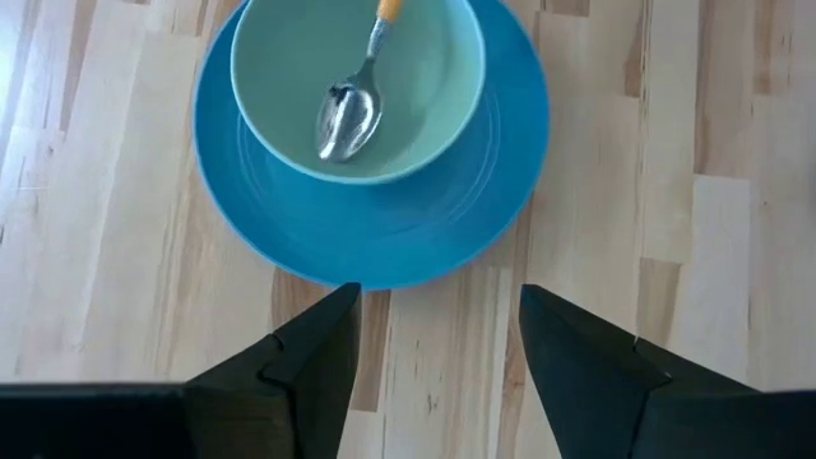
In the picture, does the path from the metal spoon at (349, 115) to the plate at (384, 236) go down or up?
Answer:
down
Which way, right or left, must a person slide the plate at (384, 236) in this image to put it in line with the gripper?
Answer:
right
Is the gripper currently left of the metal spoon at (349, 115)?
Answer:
no
